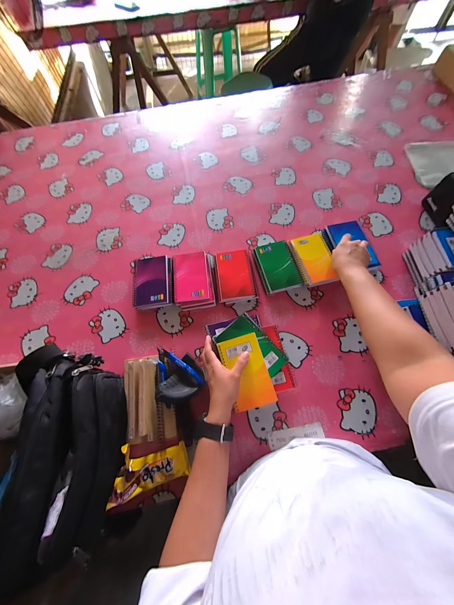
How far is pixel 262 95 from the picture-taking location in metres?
0.890

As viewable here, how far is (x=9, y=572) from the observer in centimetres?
24.7

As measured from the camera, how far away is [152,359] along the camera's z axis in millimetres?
467

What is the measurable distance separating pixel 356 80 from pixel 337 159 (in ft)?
1.702

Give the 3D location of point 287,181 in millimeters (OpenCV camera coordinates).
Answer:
(189, -375, 673)

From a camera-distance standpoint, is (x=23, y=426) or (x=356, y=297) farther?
(x=356, y=297)

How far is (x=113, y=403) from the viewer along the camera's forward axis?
37.8cm

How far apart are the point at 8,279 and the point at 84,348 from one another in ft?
1.029

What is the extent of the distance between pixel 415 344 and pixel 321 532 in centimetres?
23.7

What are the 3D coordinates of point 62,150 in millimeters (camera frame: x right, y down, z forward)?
(-591, -548, 778)

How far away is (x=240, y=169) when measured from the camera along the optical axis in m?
0.700

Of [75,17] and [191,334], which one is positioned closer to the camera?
[191,334]

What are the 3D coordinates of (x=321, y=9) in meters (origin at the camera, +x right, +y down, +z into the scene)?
(0.538, -1.674, 1.236)

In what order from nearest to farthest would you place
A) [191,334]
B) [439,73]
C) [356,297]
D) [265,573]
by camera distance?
[265,573], [356,297], [191,334], [439,73]

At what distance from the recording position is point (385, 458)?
38.6 cm

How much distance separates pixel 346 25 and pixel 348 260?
1828mm

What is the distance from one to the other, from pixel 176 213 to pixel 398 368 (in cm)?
62.4

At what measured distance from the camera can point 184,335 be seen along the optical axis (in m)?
0.499

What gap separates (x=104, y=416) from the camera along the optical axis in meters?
0.350

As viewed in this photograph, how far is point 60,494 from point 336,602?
332 millimetres

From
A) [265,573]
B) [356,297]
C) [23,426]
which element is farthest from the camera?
[356,297]

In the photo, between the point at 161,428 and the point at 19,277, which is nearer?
the point at 161,428

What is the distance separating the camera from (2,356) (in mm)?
495
